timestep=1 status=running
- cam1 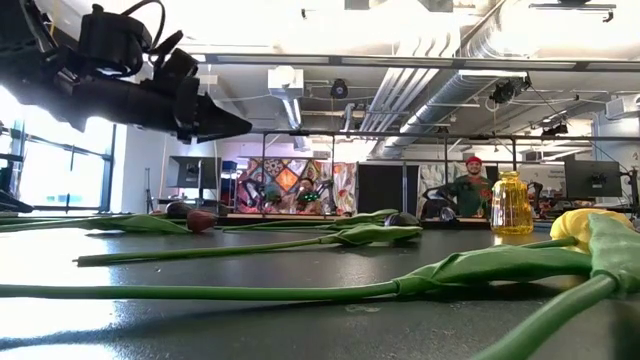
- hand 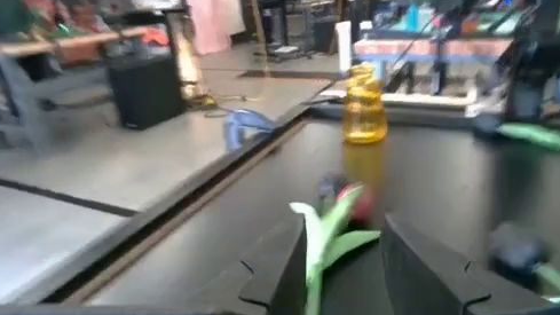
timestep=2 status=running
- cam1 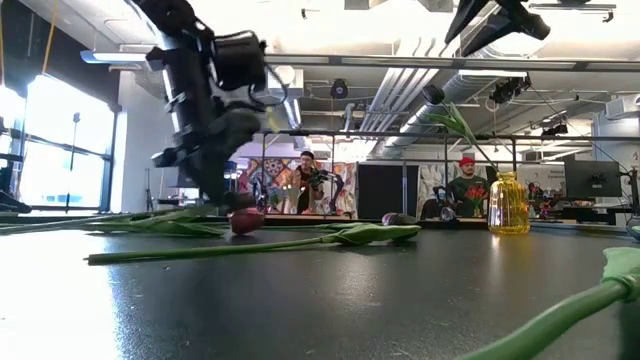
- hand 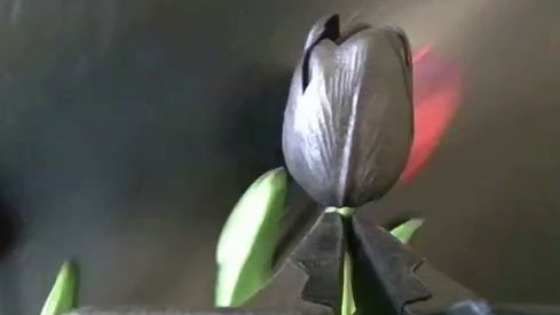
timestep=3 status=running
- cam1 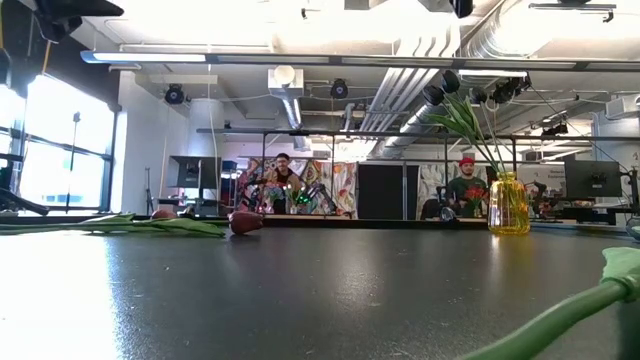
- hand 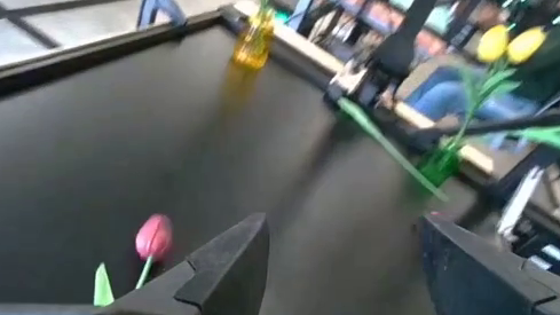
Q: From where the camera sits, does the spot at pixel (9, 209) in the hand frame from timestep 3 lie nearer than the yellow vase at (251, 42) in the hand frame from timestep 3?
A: yep
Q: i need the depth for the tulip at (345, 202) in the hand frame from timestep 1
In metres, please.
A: 0.35 meters
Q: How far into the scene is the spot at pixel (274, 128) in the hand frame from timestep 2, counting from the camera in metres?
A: 0.14 meters
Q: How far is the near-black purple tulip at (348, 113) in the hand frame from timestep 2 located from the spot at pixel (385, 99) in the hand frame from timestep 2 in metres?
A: 0.01 meters
